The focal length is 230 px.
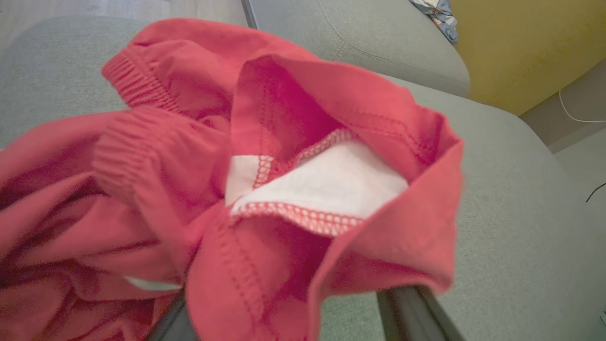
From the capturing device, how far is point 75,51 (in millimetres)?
217

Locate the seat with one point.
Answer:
(512, 199)

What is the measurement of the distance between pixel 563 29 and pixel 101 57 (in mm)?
961

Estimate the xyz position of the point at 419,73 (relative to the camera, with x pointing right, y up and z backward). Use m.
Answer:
(0.296, 0.247, -0.594)

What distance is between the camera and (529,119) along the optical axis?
787mm

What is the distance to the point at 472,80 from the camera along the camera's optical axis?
719mm

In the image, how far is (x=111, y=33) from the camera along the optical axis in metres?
0.241

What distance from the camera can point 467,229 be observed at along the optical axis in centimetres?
28.2

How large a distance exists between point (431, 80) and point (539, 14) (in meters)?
0.335

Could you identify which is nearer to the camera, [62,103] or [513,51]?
[62,103]

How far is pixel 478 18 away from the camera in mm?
697

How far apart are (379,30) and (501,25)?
0.384m

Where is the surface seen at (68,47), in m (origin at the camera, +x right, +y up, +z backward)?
(-0.228, 0.120, -0.218)

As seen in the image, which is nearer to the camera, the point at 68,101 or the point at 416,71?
the point at 68,101

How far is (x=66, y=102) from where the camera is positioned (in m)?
0.185

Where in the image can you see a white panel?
(264, 156)

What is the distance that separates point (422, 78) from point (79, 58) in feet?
2.147

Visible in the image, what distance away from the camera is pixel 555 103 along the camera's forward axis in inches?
28.62

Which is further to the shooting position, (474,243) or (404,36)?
(404,36)
